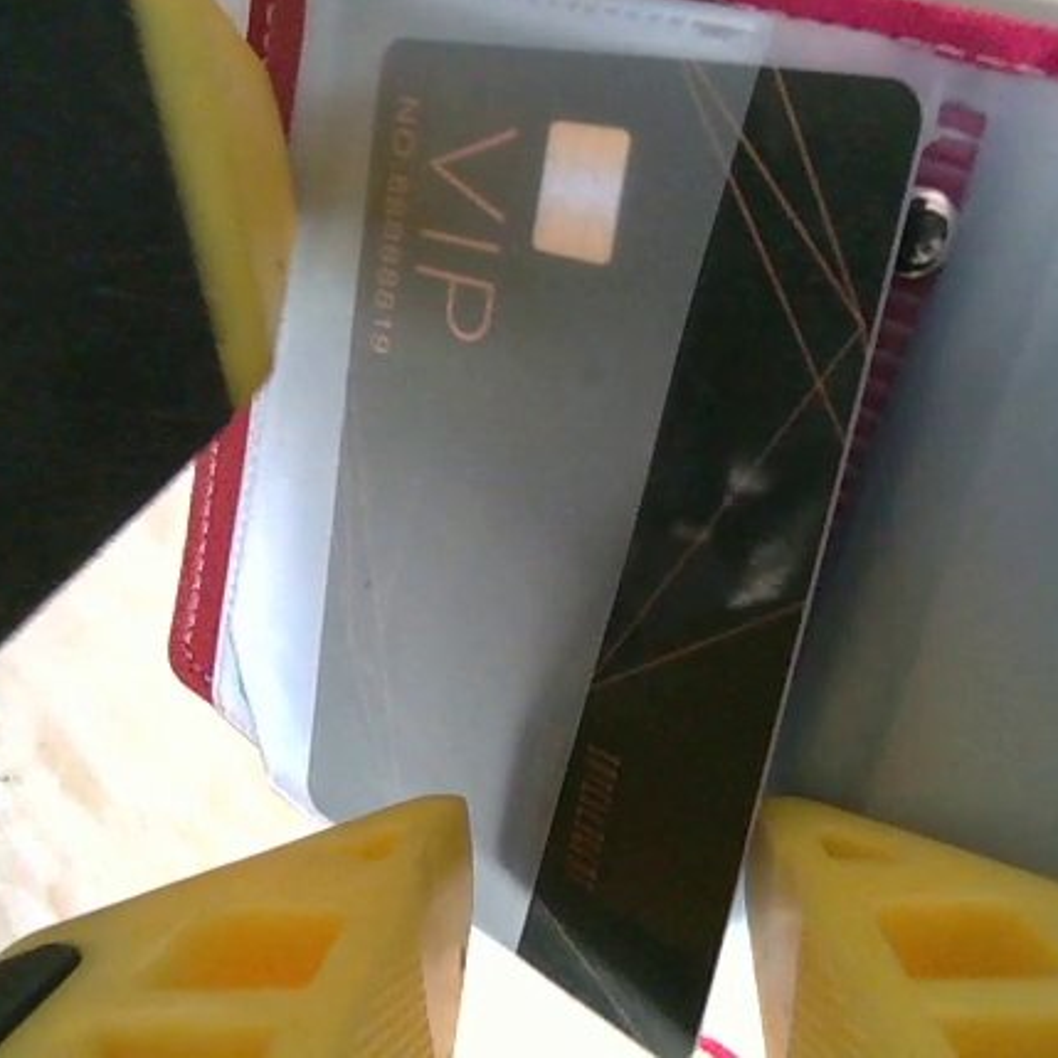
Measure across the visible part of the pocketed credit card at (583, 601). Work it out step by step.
Real size ≈ 9.0 cm
Endpoints: (535, 965), (656, 58)
Size in the image = sqrt((656 - 535)^2 + (965 - 58)^2) = 915 px
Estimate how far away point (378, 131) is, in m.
0.097
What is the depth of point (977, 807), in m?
0.084
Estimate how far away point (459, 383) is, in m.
0.096
